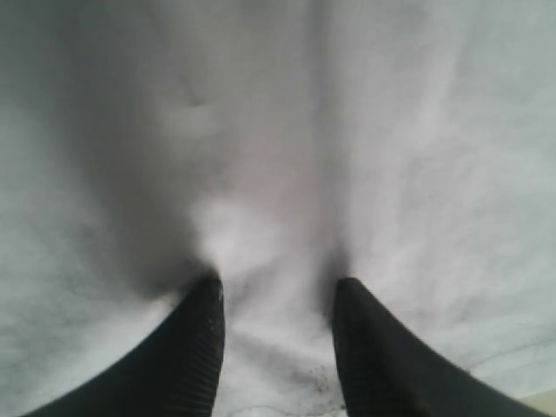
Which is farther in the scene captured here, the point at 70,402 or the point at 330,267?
the point at 330,267

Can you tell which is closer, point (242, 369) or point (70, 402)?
point (70, 402)

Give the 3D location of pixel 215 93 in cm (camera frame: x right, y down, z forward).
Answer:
(-1.3, -2.1, 9.3)

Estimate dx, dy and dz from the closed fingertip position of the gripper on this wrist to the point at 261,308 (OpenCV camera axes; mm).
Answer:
(-6, -3, -9)

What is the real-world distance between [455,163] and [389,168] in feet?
0.053

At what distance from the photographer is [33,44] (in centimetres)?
8.6

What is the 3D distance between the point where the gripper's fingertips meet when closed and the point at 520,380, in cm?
7.4

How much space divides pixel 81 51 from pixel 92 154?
0.021 m

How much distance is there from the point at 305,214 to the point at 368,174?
0.059ft

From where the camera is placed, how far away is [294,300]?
0.366 feet

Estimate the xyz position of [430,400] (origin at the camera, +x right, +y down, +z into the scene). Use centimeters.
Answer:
(2.3, 3.1, 6.4)

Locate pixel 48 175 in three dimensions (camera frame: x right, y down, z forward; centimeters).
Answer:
(-5.0, -0.4, 9.5)

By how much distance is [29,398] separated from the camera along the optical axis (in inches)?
4.46

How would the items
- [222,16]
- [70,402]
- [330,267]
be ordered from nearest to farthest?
[70,402] < [222,16] < [330,267]

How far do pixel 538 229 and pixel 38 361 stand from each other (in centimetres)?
13.2

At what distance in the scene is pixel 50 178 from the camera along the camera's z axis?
95mm

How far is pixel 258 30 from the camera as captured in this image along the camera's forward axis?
9.0 centimetres

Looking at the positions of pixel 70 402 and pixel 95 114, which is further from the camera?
pixel 95 114

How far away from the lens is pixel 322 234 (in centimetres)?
10.6

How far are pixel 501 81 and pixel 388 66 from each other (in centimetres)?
2.7

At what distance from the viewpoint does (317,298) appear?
4.41 inches

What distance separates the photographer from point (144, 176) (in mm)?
97

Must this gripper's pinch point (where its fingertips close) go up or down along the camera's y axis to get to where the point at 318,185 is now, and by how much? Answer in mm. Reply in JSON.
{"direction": "up", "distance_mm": 35}

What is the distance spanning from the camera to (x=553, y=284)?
118 millimetres

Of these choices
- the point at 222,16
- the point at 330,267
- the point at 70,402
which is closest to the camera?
the point at 70,402

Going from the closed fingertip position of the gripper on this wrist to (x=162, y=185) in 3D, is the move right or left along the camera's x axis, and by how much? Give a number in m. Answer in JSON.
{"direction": "left", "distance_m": 0.028}

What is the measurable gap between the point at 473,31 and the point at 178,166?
0.071 m
